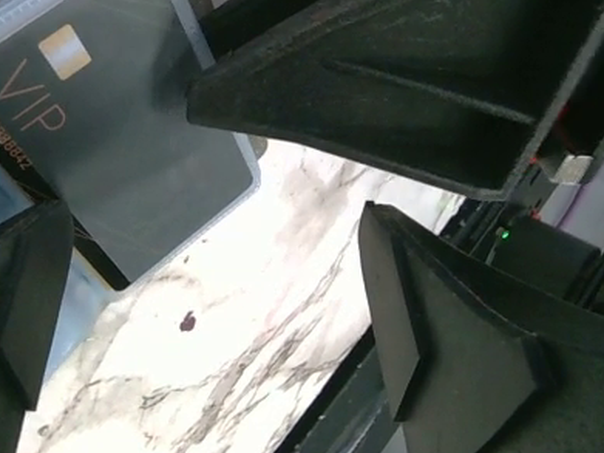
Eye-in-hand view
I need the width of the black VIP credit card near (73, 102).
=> 5.3 cm
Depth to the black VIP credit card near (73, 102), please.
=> 14.1 cm
